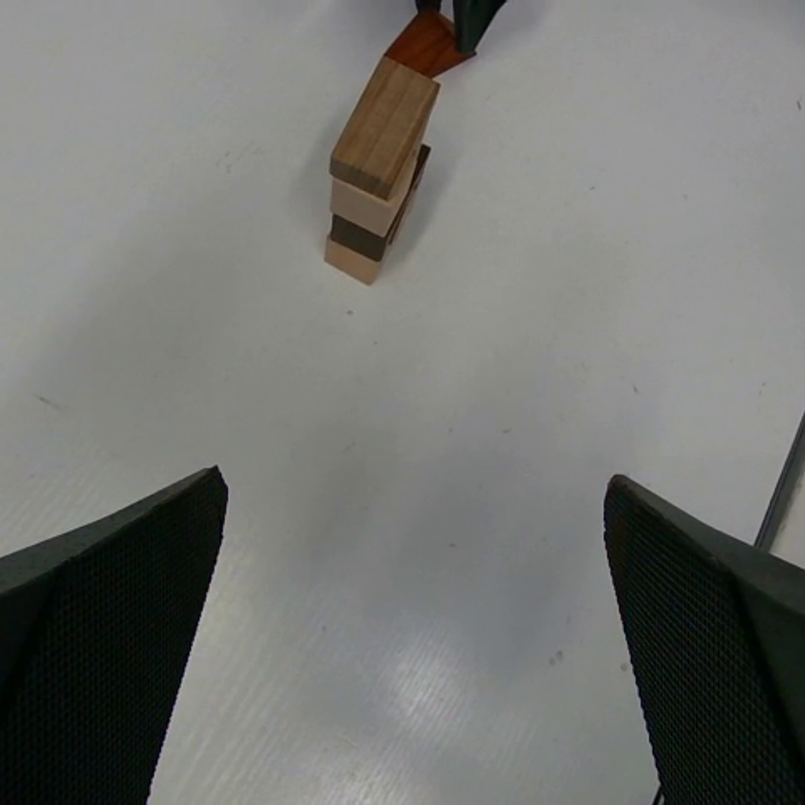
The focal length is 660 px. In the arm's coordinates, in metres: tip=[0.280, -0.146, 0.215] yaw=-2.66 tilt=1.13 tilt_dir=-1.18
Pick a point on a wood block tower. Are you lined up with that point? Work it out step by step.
Wood block tower: at (381, 151)
Going straight down, the gripper lands at: (354, 533)
Gap right in the image ≈ -0.002 m
Gap up in the image ≈ 0.159 m
Image right, in the arm's axes = (cos(yaw), sin(yaw)) = (cos(-2.66), sin(-2.66)) = (-0.886, -0.463)
Image up, in the arm's axes = (-sin(yaw), cos(yaw)) = (0.463, -0.886)
Move = gap right * image right + gap up * image up = -0.002 * (-0.886, -0.463) + 0.159 * (0.463, -0.886) = (0.075, -0.140) m
Goal = tip + move = (0.280, -0.146) + (0.075, -0.140) = (0.355, -0.286) m
Distance to move = sqrt(0.075^2 + (-0.140)^2) = 0.159 m
Lined up (within 0.02 m)? 0.159 >= 0.02, so no
